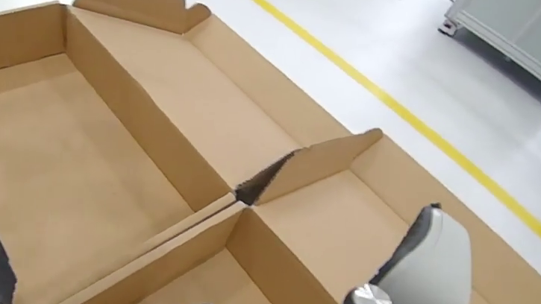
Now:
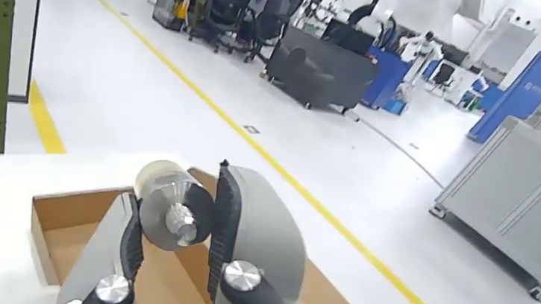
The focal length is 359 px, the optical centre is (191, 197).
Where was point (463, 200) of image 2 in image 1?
[476, 10]
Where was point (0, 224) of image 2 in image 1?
out of view
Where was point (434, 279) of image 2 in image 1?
[444, 104]
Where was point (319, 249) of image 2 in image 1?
[315, 90]
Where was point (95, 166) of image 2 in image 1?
out of view
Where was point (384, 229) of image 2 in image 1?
[388, 57]
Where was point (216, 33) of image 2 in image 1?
out of view
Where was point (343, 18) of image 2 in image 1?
out of view
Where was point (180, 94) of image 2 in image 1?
out of view
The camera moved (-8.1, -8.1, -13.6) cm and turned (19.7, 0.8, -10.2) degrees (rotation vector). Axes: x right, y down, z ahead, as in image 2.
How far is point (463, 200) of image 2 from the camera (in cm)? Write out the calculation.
Same point in image 1: (476, 10)
Lens distortion: too large to triangulate
Depth ≈ 229.3 cm
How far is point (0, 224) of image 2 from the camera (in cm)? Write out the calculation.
Same point in image 1: out of view, so can't triangulate
Depth ≈ 52.5 cm
